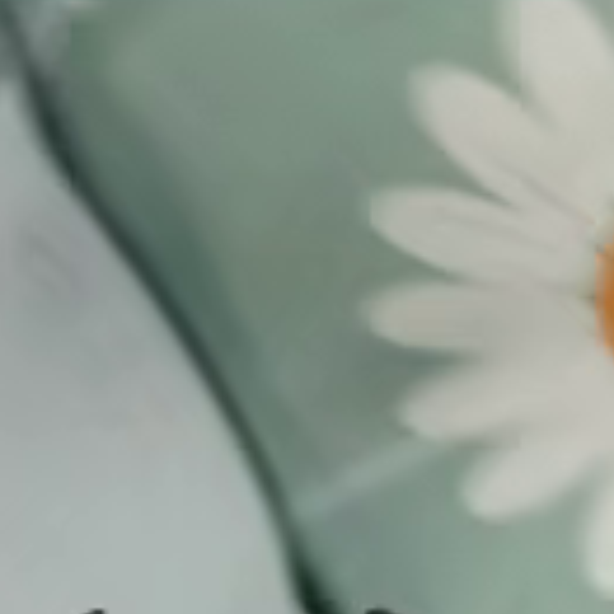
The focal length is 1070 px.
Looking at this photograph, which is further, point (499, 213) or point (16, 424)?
point (16, 424)

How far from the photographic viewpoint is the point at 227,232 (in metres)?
0.22

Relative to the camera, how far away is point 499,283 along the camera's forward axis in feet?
0.66

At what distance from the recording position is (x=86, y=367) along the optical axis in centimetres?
25.3

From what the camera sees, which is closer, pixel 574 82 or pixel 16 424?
pixel 574 82

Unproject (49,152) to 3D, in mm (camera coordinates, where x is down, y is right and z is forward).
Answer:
(-34, -56, 236)

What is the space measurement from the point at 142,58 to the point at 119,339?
0.06 metres

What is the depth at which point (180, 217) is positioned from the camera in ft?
0.74

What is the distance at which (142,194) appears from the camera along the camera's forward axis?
229mm

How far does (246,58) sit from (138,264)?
53 mm

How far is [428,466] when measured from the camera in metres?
0.22

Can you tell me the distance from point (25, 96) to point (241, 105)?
0.05 m

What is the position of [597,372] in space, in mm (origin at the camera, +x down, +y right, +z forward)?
(12, 52, 197)

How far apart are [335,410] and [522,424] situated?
40 millimetres

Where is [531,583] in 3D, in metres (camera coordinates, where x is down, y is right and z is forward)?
(0.057, 0.046, 0.219)

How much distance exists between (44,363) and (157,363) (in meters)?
0.03

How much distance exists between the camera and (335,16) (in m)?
0.20

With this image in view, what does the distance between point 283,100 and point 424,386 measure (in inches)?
2.41

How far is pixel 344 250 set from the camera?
0.695 feet

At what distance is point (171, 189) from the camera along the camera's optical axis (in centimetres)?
22.6
